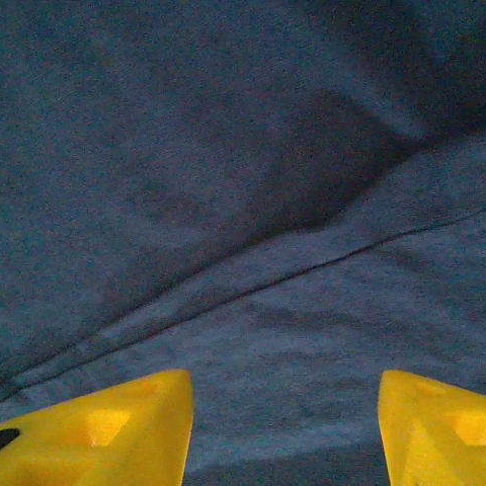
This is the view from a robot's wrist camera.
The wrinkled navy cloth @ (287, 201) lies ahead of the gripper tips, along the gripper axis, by 5 cm.
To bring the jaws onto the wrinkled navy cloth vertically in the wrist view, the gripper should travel 3 cm up.
